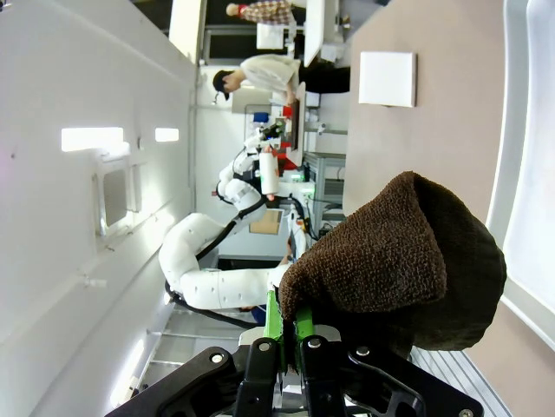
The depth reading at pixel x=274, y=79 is two hundred fifteen centimetres.
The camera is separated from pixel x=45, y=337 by one hundred sixty-two centimetres.
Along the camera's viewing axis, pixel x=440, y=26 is forty-one centimetres out.
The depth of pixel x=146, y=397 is eight centimetres.
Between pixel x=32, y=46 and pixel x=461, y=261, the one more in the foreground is pixel x=461, y=261.
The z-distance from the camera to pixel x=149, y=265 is three hundred seventy-eight centimetres.
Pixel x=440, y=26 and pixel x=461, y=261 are forty-seven centimetres apart.
